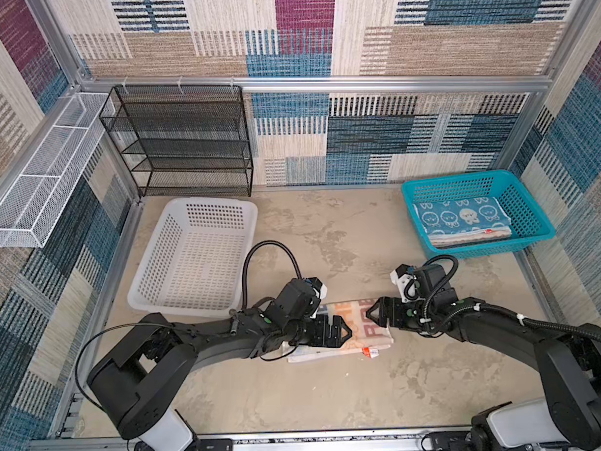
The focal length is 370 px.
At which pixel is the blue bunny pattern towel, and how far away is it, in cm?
(468, 218), 109.9 cm
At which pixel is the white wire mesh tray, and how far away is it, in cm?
(72, 137), 87.1 cm
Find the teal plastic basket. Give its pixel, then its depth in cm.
(529, 224), 104.3 cm
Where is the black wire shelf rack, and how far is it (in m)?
(175, 139), 1.119 m
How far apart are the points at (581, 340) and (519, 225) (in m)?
0.651
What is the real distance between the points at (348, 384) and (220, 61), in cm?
83.1
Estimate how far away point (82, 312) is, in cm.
96.3
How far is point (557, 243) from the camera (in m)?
0.972
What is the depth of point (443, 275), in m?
0.741
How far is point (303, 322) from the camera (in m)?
0.768
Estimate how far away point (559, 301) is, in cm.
96.9
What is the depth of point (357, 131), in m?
1.115
